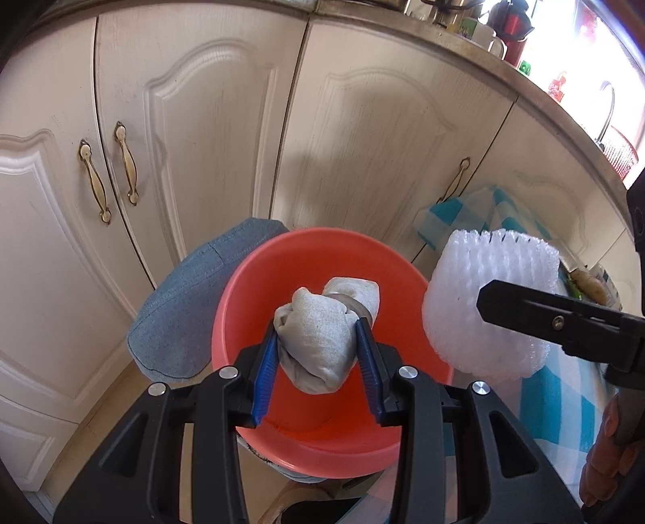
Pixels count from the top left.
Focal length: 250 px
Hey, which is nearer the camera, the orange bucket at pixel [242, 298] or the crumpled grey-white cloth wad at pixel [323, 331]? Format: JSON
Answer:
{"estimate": "crumpled grey-white cloth wad"}
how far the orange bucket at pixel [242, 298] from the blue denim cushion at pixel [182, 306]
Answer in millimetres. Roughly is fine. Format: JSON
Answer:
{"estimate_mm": 71}
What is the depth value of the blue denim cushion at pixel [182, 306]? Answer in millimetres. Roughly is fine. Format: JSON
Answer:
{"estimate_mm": 212}
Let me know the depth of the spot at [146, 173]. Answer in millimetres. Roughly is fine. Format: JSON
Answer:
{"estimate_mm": 282}
